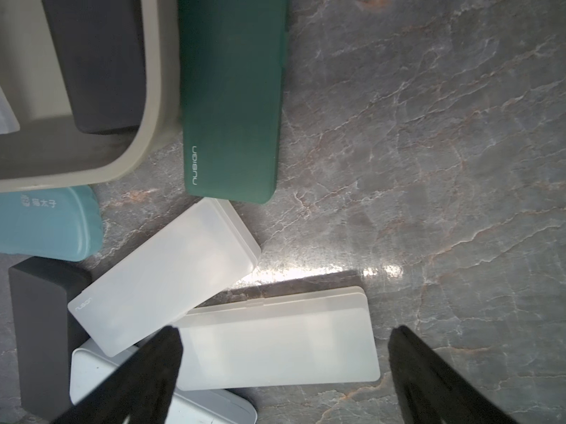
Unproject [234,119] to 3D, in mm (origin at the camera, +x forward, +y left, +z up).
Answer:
(165, 34, 61)

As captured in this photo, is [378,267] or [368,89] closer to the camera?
[368,89]

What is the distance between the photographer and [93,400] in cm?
6.1

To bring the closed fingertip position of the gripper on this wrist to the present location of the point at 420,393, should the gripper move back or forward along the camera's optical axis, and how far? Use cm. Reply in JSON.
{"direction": "back", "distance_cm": 1.8}

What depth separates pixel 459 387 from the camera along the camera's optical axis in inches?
2.57

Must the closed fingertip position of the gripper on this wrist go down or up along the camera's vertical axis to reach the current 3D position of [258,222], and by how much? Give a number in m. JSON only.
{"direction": "up", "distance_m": 0.041}

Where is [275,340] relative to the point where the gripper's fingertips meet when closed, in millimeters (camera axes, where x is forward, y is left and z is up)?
(111, 7, -54)

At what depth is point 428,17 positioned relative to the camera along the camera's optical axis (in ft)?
0.502

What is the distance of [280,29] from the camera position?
0.486ft

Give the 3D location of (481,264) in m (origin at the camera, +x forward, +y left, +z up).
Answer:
(0.188, -0.156, -0.038)

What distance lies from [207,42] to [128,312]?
0.743 ft

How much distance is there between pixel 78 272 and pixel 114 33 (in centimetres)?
21.8

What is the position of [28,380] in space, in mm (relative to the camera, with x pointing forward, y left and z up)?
(273, 290, -178)

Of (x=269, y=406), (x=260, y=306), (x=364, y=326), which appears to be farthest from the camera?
(x=269, y=406)

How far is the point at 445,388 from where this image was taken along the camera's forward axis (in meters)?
0.066

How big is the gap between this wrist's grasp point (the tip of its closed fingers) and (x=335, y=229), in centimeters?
11.7

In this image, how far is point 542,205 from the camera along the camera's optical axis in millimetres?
171

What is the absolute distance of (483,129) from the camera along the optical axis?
0.165 meters

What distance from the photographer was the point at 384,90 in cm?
16.7

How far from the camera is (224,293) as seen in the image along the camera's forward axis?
232 millimetres

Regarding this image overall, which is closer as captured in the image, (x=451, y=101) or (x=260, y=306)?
(x=451, y=101)

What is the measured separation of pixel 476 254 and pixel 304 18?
0.686 ft

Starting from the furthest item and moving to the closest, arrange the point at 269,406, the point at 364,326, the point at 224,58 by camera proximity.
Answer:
the point at 269,406, the point at 364,326, the point at 224,58

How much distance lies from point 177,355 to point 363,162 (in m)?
0.162

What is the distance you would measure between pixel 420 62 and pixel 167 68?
163mm

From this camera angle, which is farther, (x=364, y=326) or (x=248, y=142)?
(x=364, y=326)

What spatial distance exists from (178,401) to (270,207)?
0.664 ft
